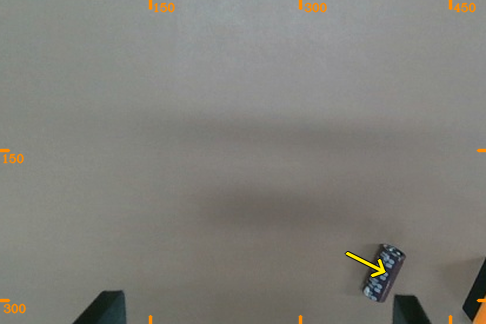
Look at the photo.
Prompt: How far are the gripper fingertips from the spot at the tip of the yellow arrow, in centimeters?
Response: 40.0 centimetres

